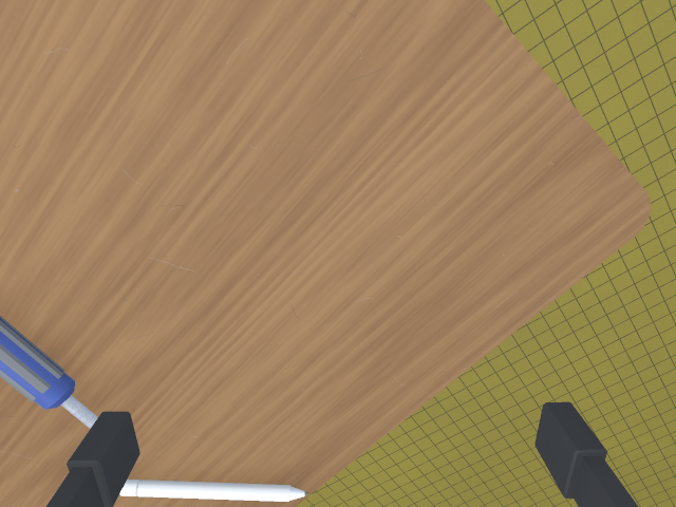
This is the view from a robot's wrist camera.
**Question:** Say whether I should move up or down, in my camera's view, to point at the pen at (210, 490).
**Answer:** down

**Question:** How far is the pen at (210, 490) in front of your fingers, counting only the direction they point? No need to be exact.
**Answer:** 8 centimeters

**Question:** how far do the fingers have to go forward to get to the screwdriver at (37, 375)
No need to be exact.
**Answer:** 7 centimeters

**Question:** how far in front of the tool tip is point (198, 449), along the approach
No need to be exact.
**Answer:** 9 centimeters

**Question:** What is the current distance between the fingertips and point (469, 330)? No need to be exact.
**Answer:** 11 centimeters

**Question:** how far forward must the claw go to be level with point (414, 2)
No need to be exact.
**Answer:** 8 centimeters

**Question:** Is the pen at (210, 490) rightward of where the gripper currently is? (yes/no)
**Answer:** no

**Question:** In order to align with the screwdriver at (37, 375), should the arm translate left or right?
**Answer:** left

